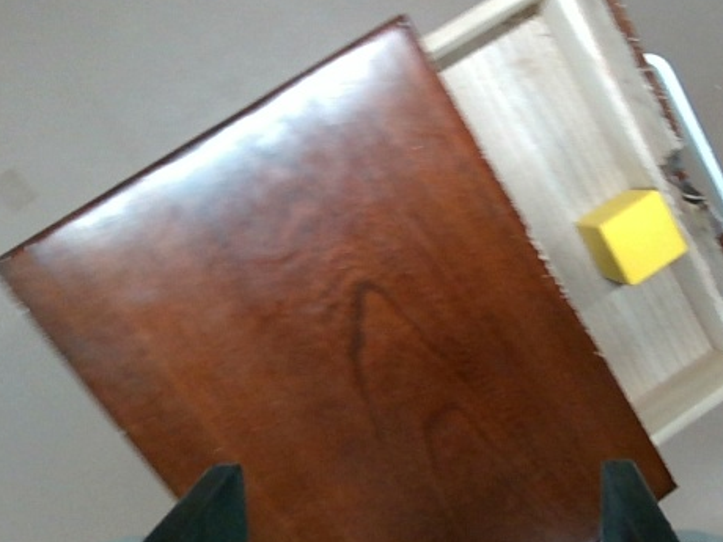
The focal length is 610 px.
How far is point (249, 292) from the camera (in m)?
0.339
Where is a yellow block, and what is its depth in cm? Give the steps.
Location: (631, 236)
Endpoints: (594, 260), (671, 214)
Span in pixels = √((671 - 594)² + (260 - 214)²) = 90 px
Actual span ≈ 6.2 cm
Depth = focal length · actual span / span in pixels = 610 · 6.2 / 90 = 42.0 cm
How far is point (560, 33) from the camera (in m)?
0.424
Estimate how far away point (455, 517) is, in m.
0.378
